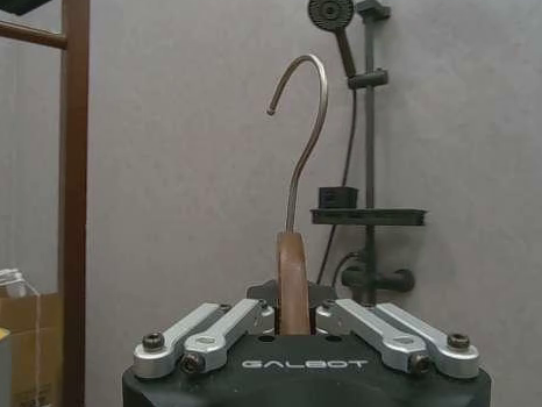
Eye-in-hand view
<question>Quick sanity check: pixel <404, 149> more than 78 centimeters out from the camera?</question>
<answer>Yes</answer>
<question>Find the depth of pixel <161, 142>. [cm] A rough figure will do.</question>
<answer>175 centimeters</answer>
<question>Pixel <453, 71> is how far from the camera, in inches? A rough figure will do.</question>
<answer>45 inches</answer>
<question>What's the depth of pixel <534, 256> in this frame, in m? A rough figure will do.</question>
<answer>1.03 meters</answer>
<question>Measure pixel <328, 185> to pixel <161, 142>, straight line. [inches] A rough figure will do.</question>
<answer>29 inches</answer>
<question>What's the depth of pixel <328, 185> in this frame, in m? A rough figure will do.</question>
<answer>1.33 meters</answer>
